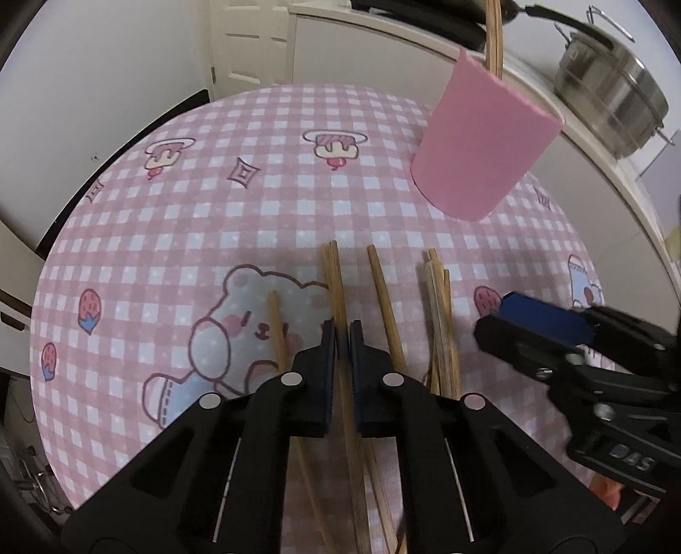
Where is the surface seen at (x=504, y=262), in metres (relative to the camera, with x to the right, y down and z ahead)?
(0.124, 0.000, 0.176)

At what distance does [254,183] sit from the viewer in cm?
17.2

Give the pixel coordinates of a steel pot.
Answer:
(612, 94)

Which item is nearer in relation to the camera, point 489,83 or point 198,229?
point 489,83

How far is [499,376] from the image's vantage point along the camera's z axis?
0.135m

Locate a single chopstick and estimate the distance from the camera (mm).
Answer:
(383,290), 148 mm

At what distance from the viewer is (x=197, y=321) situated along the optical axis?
0.413 feet

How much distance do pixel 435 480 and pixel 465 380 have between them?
4.28 inches

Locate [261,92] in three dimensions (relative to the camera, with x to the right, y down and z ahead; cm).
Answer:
(-8.7, -18.2, 23.1)

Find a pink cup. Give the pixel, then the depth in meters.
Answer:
(481, 145), 0.129 meters

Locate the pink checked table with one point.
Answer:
(179, 204)

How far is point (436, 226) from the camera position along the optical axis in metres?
0.179

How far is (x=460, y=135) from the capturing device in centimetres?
13.6

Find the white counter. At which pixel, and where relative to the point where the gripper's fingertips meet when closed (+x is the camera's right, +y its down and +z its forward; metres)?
(425, 55), offset (0.124, -0.345, 0.160)

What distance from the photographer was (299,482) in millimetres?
96

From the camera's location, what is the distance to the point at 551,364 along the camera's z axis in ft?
0.227

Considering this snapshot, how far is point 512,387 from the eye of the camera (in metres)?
0.132

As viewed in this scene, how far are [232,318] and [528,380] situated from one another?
7.65 inches

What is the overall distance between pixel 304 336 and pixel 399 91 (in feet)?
1.338

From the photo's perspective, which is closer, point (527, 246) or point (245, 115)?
point (527, 246)

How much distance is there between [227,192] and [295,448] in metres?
0.163
